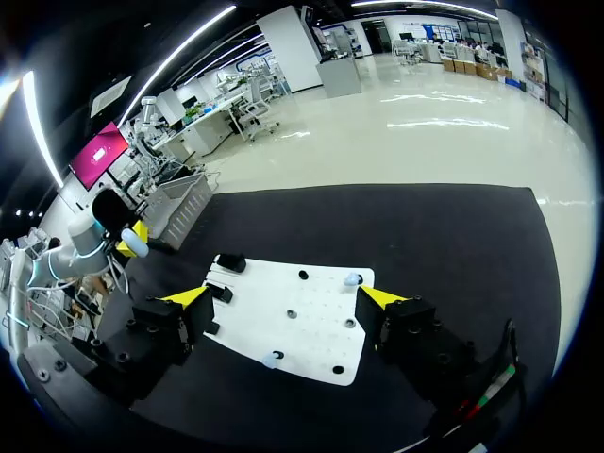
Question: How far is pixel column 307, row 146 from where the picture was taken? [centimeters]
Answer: Approximately 225.0 cm

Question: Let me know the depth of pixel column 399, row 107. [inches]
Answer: Approximately 85.5 in

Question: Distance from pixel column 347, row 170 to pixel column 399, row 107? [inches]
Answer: Approximately 64.3 in

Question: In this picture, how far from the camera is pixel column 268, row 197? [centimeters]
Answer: Approximately 45.7 cm

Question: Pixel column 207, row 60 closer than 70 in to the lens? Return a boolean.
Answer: False

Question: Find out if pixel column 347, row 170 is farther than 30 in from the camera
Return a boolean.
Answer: True

